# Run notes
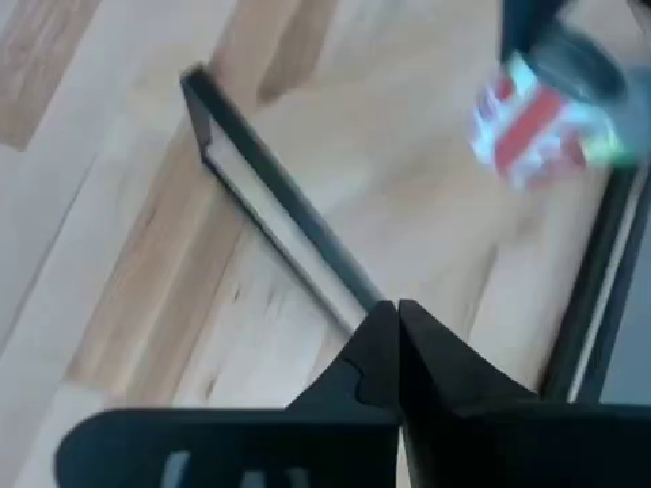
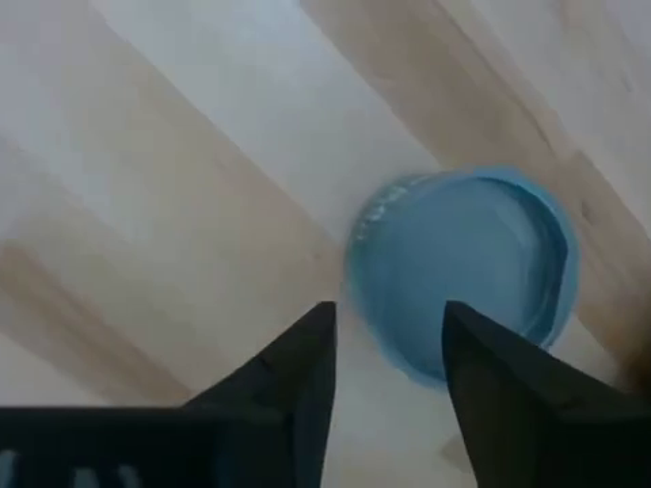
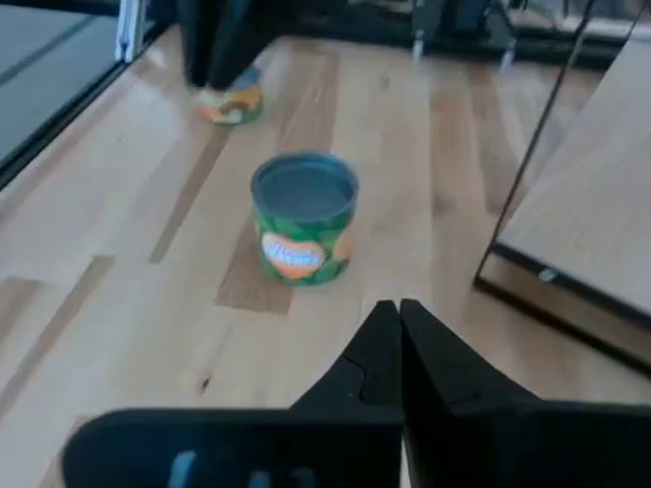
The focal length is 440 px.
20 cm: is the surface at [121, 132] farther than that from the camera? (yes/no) yes
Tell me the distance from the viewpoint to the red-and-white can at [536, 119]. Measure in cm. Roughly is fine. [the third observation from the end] approximately 21 cm
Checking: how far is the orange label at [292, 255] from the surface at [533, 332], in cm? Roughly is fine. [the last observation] approximately 15 cm
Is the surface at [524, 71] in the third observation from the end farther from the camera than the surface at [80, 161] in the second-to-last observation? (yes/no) yes
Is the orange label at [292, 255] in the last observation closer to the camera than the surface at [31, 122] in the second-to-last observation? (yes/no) no
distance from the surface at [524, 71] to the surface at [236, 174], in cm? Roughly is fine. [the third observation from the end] approximately 20 cm
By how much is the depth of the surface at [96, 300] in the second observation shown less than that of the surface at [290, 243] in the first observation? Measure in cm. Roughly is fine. 19 cm
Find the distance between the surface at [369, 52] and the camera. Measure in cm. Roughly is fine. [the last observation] approximately 53 cm
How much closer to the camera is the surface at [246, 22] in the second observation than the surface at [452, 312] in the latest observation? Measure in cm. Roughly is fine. 13 cm
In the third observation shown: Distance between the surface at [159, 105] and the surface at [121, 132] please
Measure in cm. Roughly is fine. approximately 5 cm
